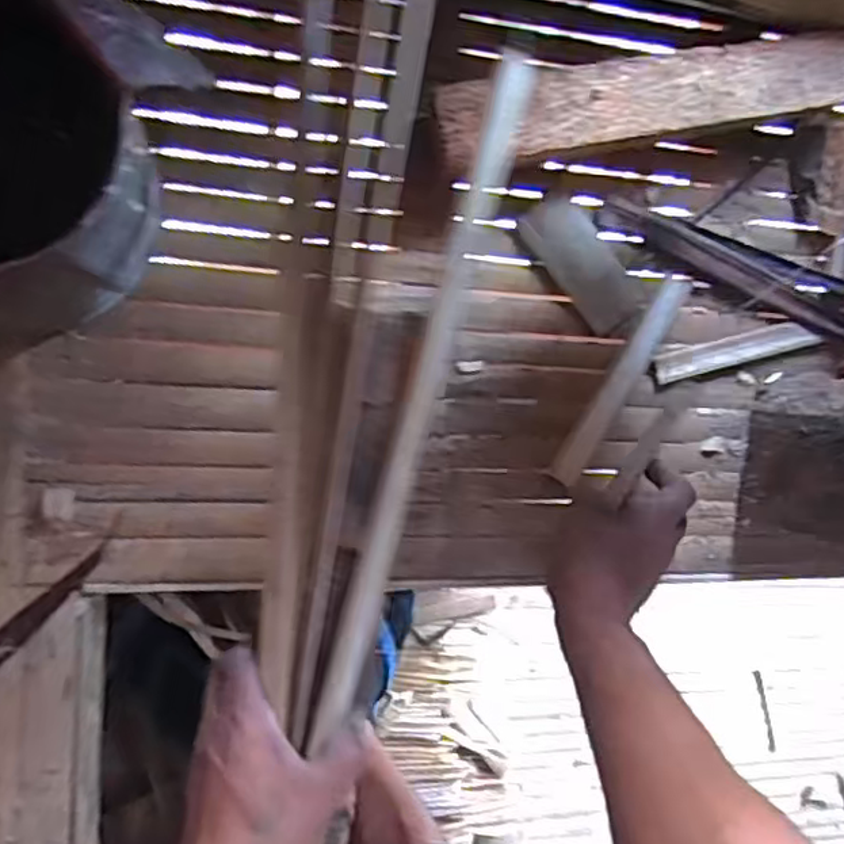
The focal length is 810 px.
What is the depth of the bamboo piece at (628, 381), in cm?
60.0
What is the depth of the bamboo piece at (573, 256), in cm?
58.2
